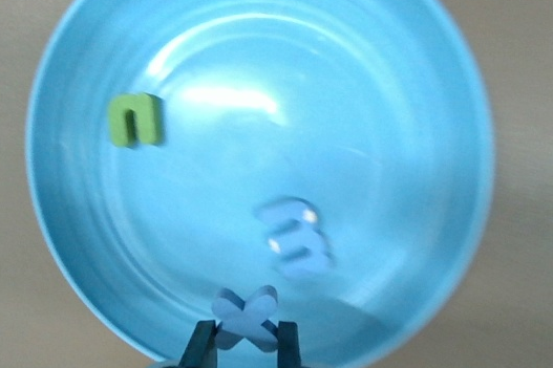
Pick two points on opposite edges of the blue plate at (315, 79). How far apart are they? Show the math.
Physical size ≈ 20.1 cm
Edge pixels: (28, 162), (492, 162)
Apparent size = 492 − 28 = 464 px
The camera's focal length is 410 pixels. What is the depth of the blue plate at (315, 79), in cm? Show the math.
Depth = focal length × physical size / apparent size = 410 × 20.1 / 464 = 17.8 cm
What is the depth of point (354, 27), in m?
0.169
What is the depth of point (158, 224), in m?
0.201
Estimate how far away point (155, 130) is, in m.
0.187
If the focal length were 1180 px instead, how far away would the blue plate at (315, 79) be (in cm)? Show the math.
Depth = focal length × physical size / apparent size = 1180 × 20.1 / 464 = 51.1 cm
